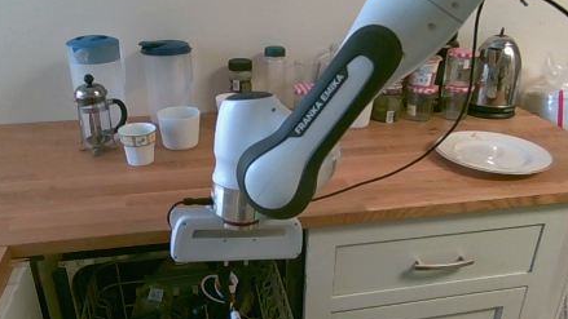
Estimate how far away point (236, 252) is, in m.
0.790
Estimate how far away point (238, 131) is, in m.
0.705
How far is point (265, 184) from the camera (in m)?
0.610
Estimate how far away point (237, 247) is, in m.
0.788
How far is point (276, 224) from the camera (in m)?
0.784
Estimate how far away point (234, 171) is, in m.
0.726
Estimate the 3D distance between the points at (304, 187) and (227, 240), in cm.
21.8
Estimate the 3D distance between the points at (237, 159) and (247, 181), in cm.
9.9
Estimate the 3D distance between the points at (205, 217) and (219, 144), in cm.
11.3
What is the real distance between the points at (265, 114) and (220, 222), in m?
0.179
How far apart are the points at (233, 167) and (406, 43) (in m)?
0.286
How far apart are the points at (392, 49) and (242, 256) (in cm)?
39.1
